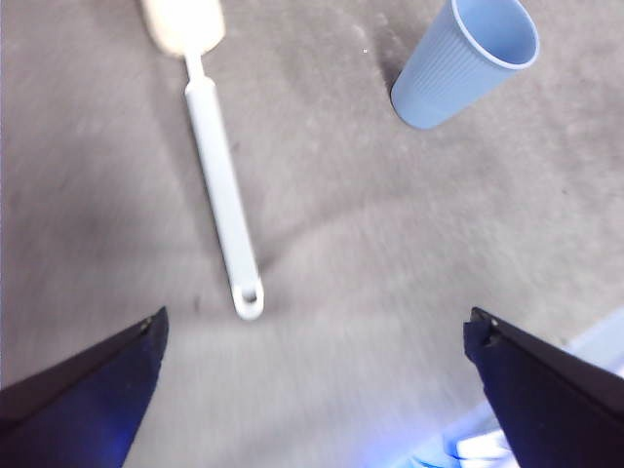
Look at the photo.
> gripper left or right of the handle?
right
> jaws left of the cup?
yep
> If someone slid the handle over to the cup, would it travel up or down in the frame?
up
